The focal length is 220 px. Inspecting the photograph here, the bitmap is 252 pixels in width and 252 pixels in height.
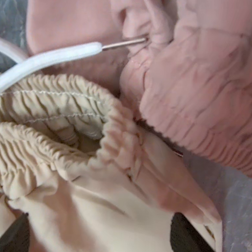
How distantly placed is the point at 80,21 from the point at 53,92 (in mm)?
34

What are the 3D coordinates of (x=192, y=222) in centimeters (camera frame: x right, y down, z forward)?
(4.3, 5.9, 16.4)

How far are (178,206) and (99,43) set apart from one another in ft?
0.32

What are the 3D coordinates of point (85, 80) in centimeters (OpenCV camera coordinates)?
(-1.9, -2.0, 9.8)

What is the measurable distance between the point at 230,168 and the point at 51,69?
0.16 metres

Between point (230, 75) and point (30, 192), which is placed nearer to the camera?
point (230, 75)

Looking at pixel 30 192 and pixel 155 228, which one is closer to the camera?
pixel 30 192

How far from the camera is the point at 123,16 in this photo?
0.08 m

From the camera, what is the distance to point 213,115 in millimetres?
82

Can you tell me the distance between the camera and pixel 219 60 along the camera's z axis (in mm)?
72

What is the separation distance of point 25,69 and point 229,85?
8.0 centimetres

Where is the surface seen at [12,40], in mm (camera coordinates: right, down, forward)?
(-60, -42, 107)

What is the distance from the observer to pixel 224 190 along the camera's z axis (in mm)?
206

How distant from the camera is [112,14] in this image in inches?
3.18

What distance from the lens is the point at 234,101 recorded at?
80mm

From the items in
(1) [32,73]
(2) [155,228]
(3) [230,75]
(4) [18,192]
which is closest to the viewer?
(3) [230,75]

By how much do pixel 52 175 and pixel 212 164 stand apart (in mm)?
125

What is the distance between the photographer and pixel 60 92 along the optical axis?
10.2 centimetres

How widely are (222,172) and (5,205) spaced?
0.16 meters

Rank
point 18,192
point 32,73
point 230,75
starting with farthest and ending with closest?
point 18,192 > point 32,73 > point 230,75

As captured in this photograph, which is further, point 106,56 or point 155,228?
point 155,228

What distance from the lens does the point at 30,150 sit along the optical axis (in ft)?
0.38

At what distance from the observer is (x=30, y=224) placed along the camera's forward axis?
13.1 centimetres
